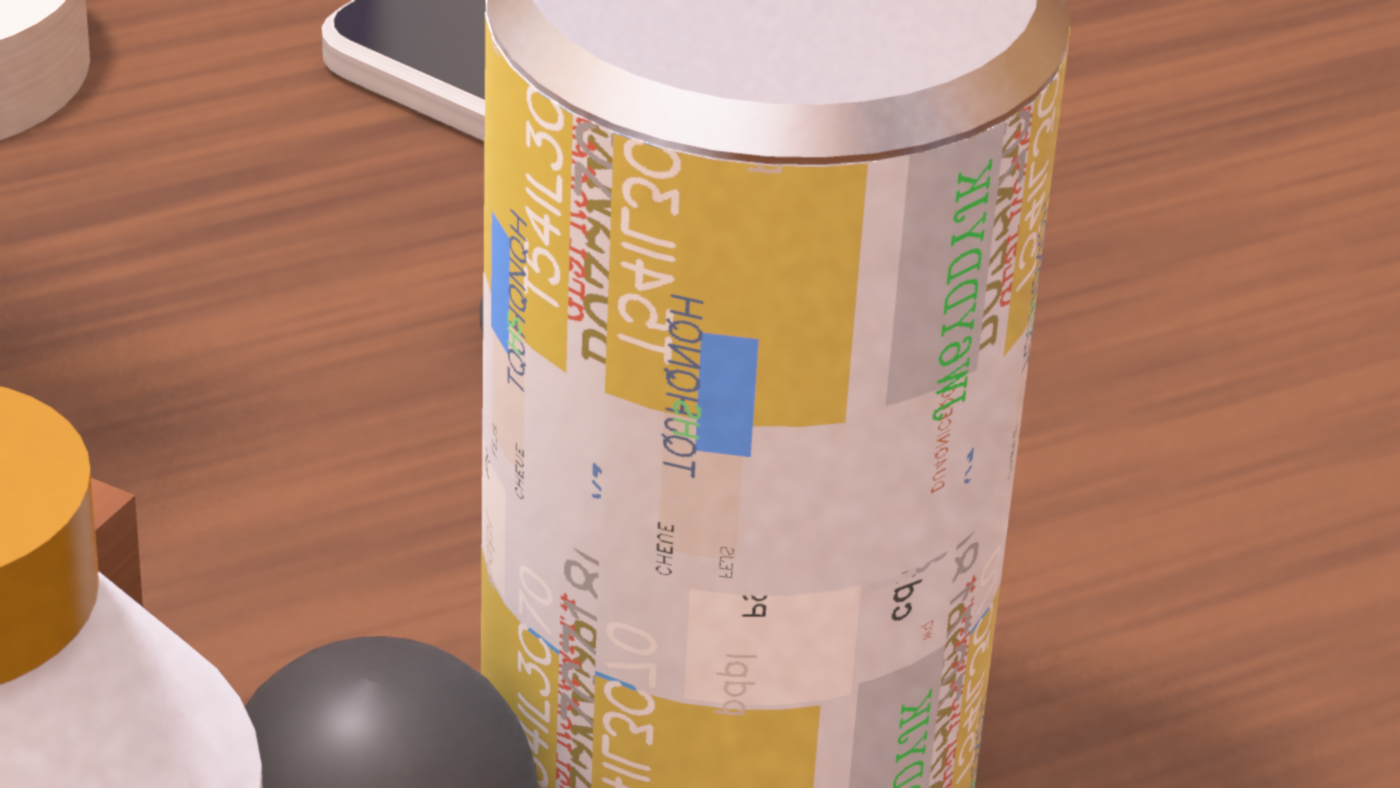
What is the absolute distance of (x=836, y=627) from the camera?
392 mm

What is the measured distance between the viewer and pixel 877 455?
37.9cm

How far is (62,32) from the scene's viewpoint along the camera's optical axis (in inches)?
22.38

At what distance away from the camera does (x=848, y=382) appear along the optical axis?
37.1 centimetres

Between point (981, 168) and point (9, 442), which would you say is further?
point (981, 168)

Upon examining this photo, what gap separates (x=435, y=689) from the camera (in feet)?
1.316

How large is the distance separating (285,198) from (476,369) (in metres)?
0.058

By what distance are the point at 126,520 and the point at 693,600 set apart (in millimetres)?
74

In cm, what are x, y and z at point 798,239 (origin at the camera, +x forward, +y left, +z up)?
(35.8, -1.1, 1.7)

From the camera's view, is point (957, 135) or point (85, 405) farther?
point (85, 405)

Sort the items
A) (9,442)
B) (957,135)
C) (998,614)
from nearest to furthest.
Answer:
1. (9,442)
2. (957,135)
3. (998,614)

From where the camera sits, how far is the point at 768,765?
0.403 m

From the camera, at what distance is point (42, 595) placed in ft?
0.963

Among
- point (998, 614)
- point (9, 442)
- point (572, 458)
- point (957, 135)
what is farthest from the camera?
point (998, 614)

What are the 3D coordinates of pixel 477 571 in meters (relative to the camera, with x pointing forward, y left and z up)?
(0.480, 0.032, -0.025)

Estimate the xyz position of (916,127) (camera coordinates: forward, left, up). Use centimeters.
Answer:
(35.5, -2.3, 2.8)

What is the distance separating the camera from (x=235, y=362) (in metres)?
0.518

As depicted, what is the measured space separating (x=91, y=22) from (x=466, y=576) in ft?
0.556

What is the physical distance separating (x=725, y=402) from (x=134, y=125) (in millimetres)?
229

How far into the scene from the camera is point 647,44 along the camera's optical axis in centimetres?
36.1

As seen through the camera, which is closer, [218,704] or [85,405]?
[218,704]

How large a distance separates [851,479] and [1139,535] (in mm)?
124

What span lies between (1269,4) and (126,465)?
244 millimetres
